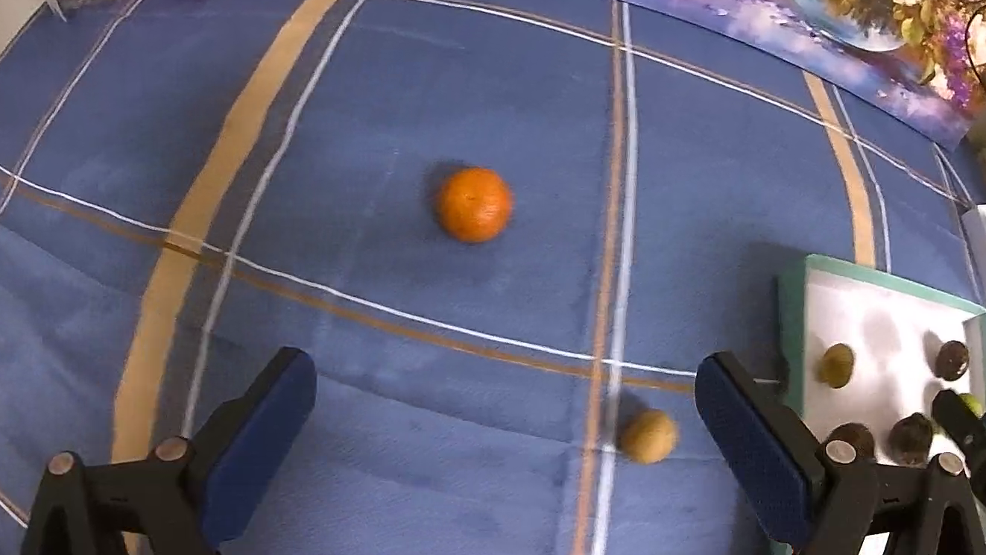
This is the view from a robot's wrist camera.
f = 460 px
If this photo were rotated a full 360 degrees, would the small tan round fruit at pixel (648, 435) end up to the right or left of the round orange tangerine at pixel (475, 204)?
right
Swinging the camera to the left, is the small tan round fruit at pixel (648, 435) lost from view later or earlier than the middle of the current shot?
earlier
